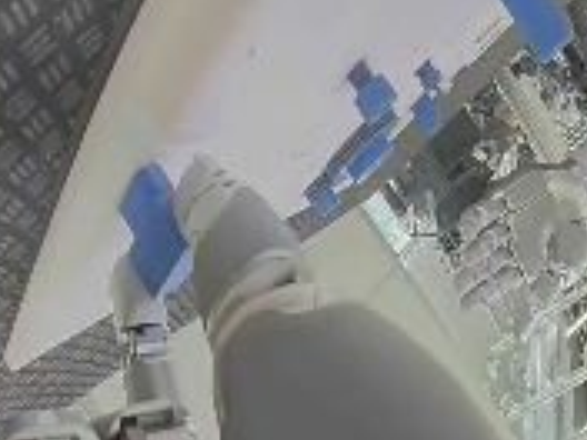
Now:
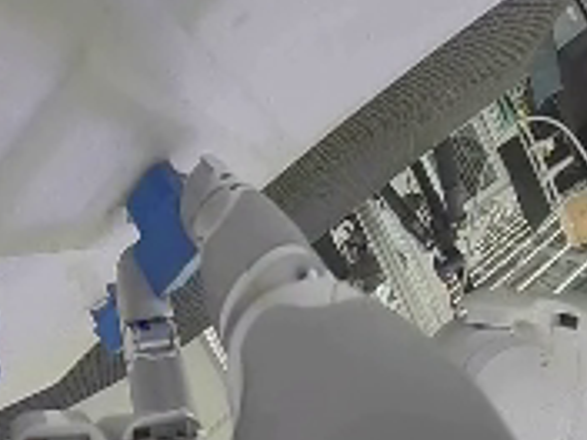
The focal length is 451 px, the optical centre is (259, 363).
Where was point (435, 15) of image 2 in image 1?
out of view
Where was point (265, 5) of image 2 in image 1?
out of view
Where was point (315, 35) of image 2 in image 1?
out of view
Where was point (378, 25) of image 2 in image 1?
out of view
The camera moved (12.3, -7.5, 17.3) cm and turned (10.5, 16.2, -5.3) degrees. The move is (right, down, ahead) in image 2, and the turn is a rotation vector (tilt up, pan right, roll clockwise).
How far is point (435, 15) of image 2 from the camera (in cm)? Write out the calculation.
In image 1: out of view, so can't triangulate
Depth ≈ 15.0 cm
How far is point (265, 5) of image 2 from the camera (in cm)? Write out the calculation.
In image 1: out of view, so can't triangulate
Depth ≈ 9.3 cm
